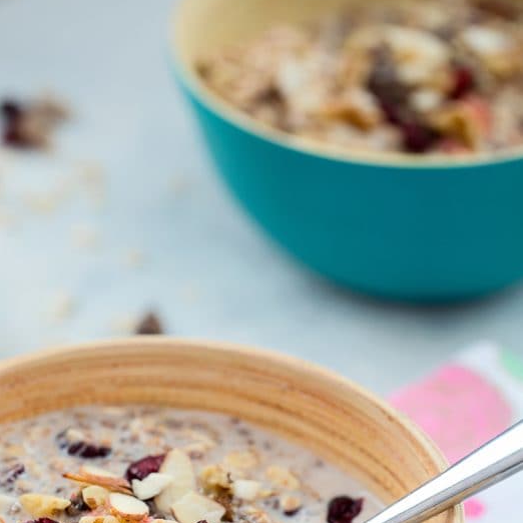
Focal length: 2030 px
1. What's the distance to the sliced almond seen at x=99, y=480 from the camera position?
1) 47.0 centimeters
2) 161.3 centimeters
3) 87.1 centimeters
1)
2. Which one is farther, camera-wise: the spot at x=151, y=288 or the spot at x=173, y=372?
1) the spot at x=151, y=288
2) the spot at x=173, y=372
1)
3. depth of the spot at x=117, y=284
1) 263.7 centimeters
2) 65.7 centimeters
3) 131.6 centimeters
2)
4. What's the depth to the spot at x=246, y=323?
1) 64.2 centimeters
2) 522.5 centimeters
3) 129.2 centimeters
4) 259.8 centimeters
1)
